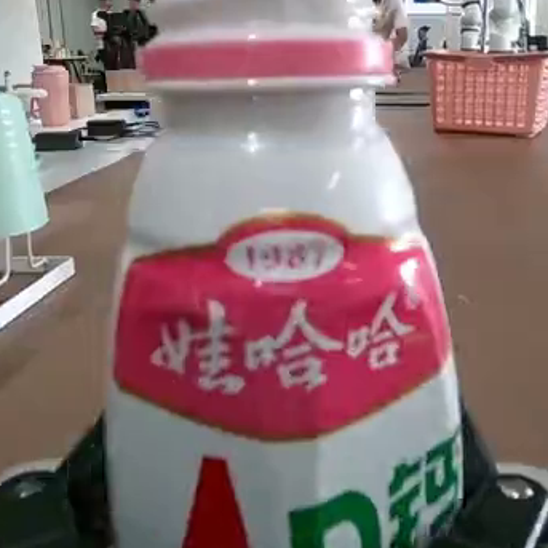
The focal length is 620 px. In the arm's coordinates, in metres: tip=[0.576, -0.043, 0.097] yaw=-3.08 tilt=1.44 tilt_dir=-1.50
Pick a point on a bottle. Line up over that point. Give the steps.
Bottle: pixel (286, 349)
Spot straight below the gripper: below the picture
Gap right in the picture ≈ 0.006 m
Gap up in the picture ≈ -0.067 m (measured in the arm's xy plane; from this camera angle, the point appears above the landing spot)
Picture right, in the arm's axes = (cos(yaw), sin(yaw)) = (cos(-3.08), sin(-3.08)) = (-0.998, -0.062)
Picture up, in the arm's axes = (-sin(yaw), cos(yaw)) = (0.062, -0.998)
Move = gap right * picture right + gap up * picture up = 0.006 * (-0.998, -0.062) + (-0.067) * (0.062, -0.998) = (-0.010, 0.066) m
New position = tip + move = (0.576, -0.043) + (-0.010, 0.066) = (0.566, 0.023) m
Length of the move = sqrt((-0.010)^2 + 0.066^2) = 0.067 m
Lined up before the move (within 0.02 m)? 0.067 >= 0.02, so no
